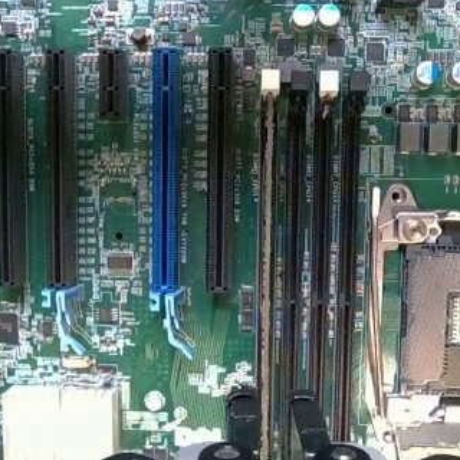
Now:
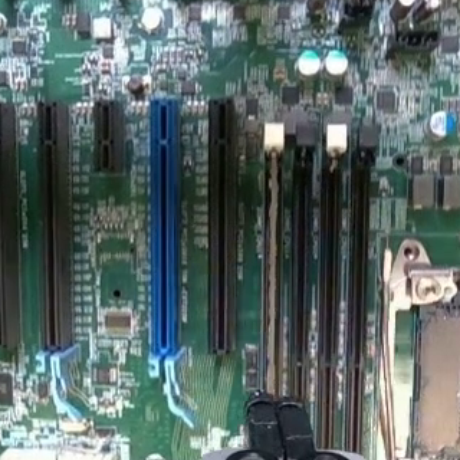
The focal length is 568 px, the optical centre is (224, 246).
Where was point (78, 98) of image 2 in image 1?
[84, 48]
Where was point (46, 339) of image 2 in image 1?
[52, 277]
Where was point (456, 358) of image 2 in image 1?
[440, 297]
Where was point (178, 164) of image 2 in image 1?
[180, 111]
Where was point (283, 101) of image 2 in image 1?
[279, 52]
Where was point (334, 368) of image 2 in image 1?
[325, 306]
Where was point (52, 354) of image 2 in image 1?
[57, 290]
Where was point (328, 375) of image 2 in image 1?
[320, 313]
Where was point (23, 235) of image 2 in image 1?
[30, 179]
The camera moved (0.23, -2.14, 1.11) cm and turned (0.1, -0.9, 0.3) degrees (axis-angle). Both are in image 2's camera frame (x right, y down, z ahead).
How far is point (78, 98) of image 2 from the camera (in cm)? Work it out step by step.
In image 1: (84, 48)
Lens distortion: small
With the camera's turn undone = (84, 48) rotated by (-0.1, 0.9, -0.3) degrees = (92, 51)
Shift in y = 51 - 98 = -47 px
Pixels from centre = 51 - 246 = -195 px
Depth = (focal length * move down - pixels from centre * move ahead) / shift = (568 * (-2.14) - (-195) * 1.11) / (-47) = (-1215.52 - (-216.45)) / (-47) = -999.07 / (-47) = 21.3 cm
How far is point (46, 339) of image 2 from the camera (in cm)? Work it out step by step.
In image 1: (52, 277)
Lens distortion: small
With the camera's turn undone = (52, 277) rotated by (-0.1, 0.9, -0.3) degrees = (62, 279)
Shift in y = 279 - 339 = -60 px
Pixels from centre = 279 - 246 = 33 px
Depth = (focal length * move down - pixels from centre * move ahead) / shift = (568 * (-2.14) - 33 * 1.11) / (-60) = (-1215.52 - 36.63) / (-60) = -1252.15 / (-60) = 20.9 cm
